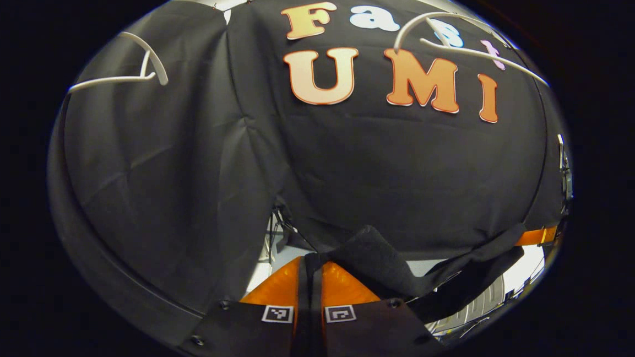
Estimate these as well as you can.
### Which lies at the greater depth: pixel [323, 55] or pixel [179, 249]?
pixel [323, 55]

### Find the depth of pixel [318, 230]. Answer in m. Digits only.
1.14

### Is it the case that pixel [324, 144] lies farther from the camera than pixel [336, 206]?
no

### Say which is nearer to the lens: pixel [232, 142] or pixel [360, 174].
pixel [232, 142]

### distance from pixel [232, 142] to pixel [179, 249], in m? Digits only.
0.56

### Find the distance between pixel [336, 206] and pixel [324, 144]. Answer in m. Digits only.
0.41

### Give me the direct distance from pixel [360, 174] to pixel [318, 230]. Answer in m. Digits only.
0.54

